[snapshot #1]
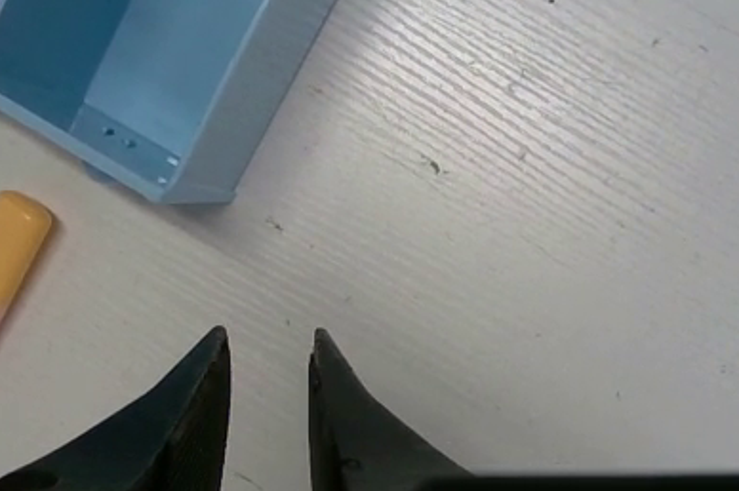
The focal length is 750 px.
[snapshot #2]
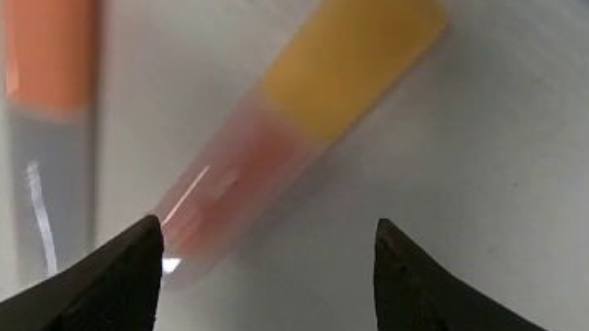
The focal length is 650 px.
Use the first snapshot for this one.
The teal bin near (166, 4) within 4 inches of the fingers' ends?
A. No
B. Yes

A

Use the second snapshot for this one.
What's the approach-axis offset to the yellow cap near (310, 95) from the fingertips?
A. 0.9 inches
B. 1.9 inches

A

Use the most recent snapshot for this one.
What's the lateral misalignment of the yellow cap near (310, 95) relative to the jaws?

0.4 inches right

